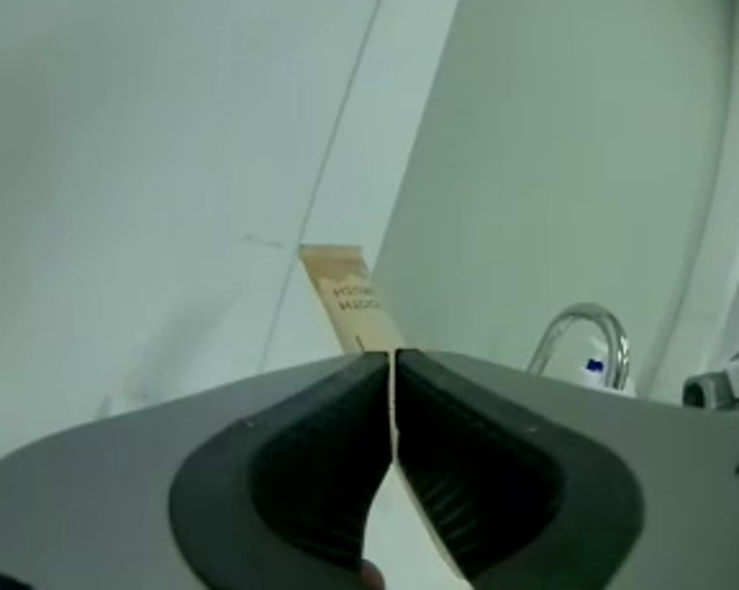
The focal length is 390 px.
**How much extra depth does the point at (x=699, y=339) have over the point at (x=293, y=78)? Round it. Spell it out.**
ninety-five centimetres

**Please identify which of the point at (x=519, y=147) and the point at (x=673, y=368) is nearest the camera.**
the point at (x=519, y=147)

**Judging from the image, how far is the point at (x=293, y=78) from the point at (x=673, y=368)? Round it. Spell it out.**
one hundred seventy-two centimetres

